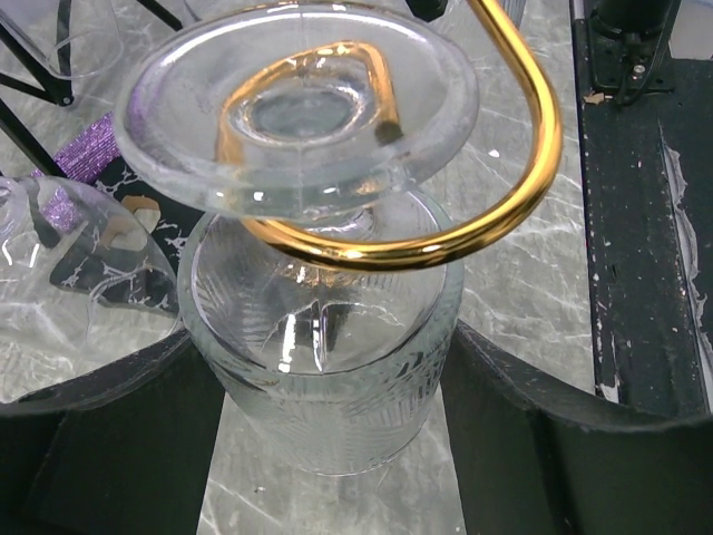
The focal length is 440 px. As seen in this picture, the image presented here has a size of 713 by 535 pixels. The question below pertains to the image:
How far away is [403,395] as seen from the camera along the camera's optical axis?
11.9 centimetres

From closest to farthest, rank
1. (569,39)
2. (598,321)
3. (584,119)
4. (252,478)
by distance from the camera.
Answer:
(252,478) → (598,321) → (584,119) → (569,39)

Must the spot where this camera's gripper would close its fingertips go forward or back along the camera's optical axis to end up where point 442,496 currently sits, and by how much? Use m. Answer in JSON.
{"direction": "forward", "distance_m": 0.115}

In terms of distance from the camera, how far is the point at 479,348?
10.9 centimetres

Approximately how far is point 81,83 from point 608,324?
0.600 m

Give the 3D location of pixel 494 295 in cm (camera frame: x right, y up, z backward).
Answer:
(10.3, -1.9, -32.3)

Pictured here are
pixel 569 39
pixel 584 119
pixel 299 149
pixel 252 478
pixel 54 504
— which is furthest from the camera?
pixel 569 39

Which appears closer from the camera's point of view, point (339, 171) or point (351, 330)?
point (339, 171)

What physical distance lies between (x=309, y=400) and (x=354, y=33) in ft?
0.282

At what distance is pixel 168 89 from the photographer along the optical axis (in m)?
0.090

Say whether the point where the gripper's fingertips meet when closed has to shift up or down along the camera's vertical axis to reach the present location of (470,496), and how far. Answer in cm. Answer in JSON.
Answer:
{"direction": "down", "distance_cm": 3.9}

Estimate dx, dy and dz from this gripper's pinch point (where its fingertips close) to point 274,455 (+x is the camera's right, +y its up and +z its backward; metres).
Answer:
(-0.047, -0.104, -0.137)

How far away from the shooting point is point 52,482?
0.200 ft

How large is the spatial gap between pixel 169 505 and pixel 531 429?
0.263 ft

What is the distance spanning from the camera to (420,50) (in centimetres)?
9.4

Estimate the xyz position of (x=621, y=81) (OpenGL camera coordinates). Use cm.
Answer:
(24.5, 17.3, -39.7)

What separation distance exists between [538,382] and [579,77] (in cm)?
43.5

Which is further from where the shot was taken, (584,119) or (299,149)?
(584,119)

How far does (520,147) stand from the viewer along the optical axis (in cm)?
38.9

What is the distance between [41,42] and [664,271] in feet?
1.954

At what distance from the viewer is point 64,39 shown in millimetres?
436

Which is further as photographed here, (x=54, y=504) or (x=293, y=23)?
(x=293, y=23)

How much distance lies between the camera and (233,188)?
0.251 feet

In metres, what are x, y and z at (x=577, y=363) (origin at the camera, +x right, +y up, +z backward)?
(0.151, -0.063, -0.293)

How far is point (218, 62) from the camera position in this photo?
9.5cm

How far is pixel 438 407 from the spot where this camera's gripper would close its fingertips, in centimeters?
17.0

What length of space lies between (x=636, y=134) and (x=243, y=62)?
0.398 metres
